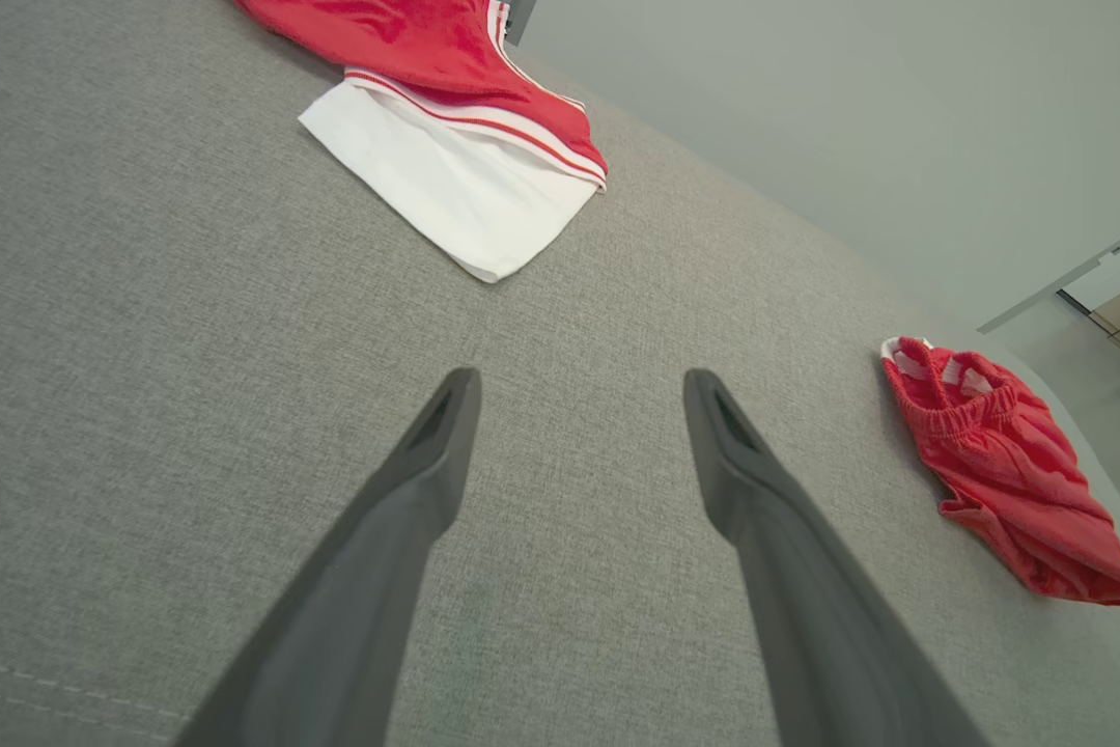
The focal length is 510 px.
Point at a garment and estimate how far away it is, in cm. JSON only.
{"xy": [991, 442], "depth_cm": 27.0}
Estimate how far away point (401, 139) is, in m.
0.238
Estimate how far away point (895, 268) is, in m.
0.822
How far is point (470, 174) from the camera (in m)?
0.250
